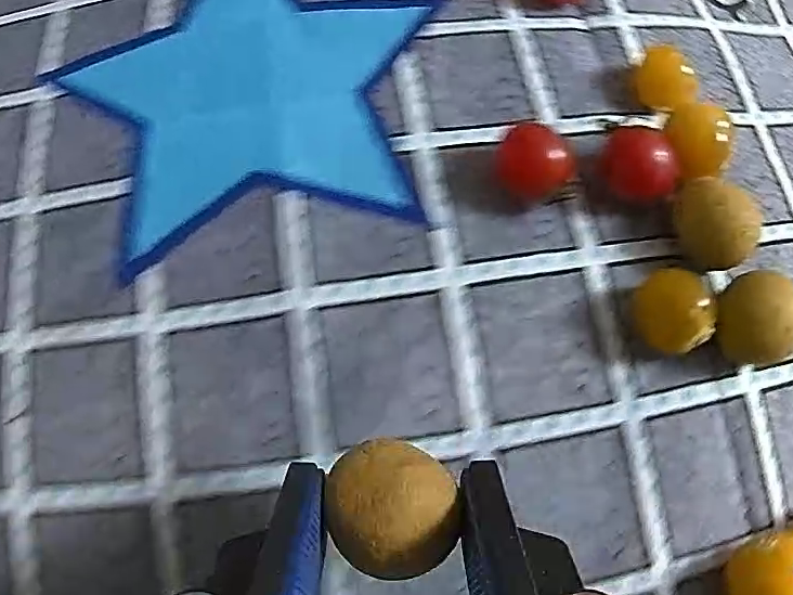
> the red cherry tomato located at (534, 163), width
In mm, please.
I'd say 20 mm.
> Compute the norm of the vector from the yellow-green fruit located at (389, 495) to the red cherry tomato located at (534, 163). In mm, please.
Just about 98 mm.
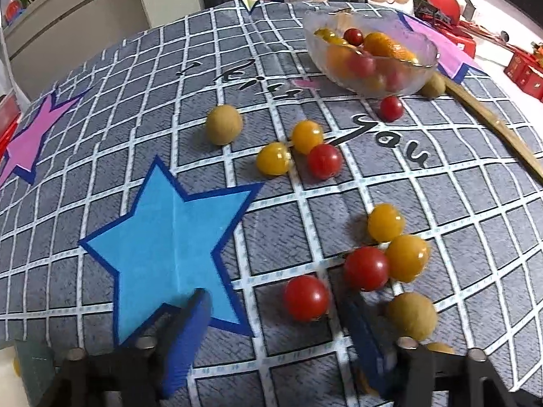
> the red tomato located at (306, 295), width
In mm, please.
I'd say 20 mm.
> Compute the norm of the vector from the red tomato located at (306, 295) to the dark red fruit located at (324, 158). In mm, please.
Just about 79 mm.
